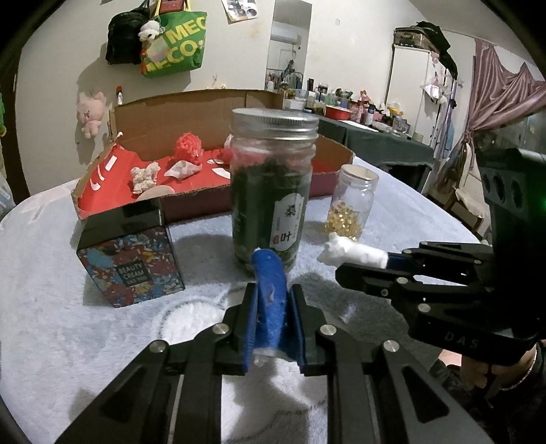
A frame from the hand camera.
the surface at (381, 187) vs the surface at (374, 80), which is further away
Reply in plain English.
The surface at (374, 80), I'd say.

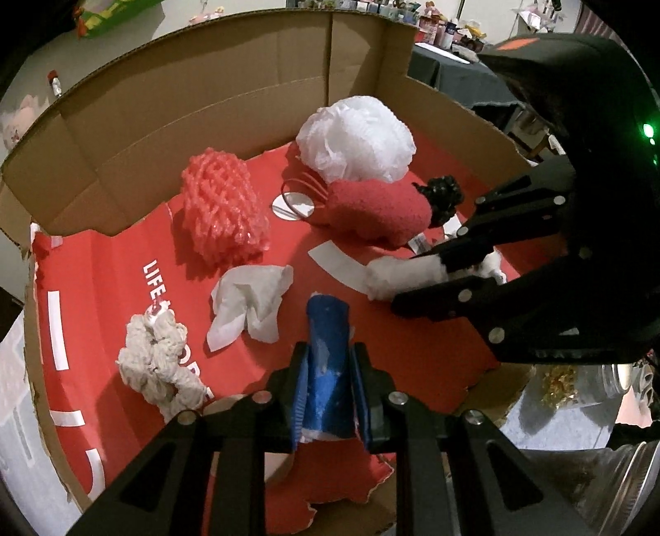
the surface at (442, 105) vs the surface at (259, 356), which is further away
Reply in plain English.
The surface at (442, 105), I'd say.

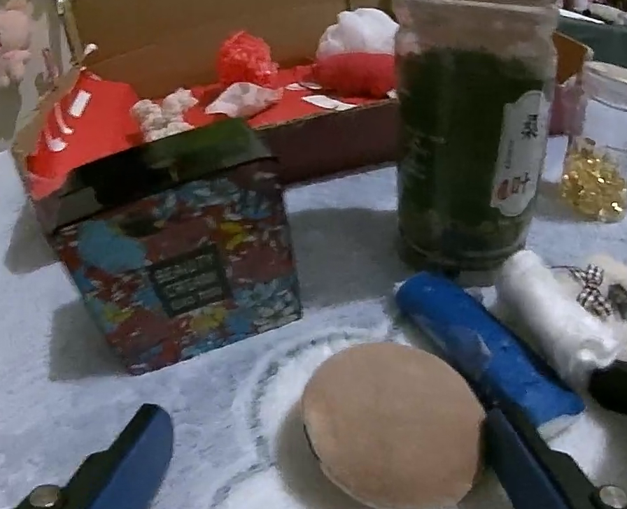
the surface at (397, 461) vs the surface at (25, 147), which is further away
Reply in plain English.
The surface at (25, 147), I'd say.

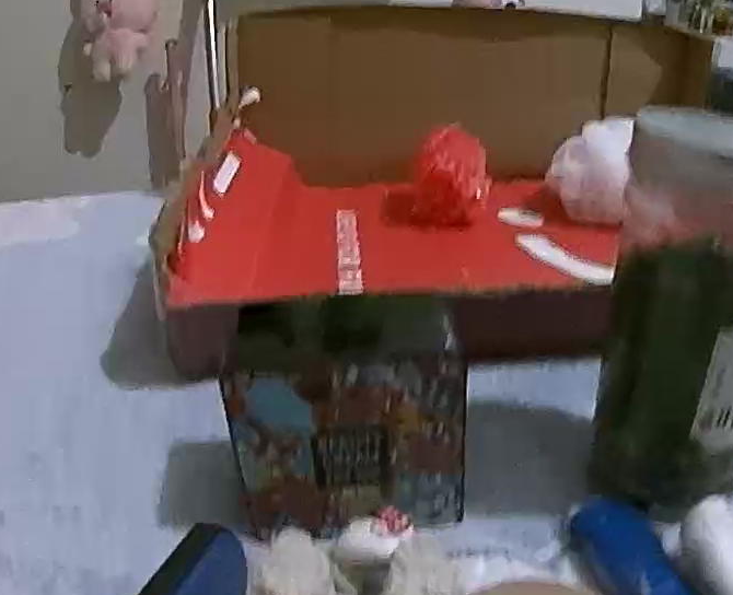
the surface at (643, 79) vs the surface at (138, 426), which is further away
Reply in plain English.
The surface at (643, 79), I'd say.

